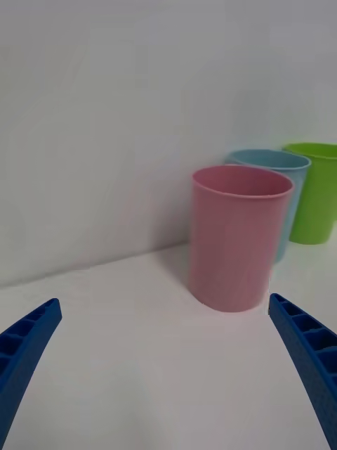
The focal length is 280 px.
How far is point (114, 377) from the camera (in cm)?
37.6
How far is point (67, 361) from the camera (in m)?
0.400
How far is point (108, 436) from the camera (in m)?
0.309
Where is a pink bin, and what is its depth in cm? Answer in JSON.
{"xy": [239, 239], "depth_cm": 41.6}
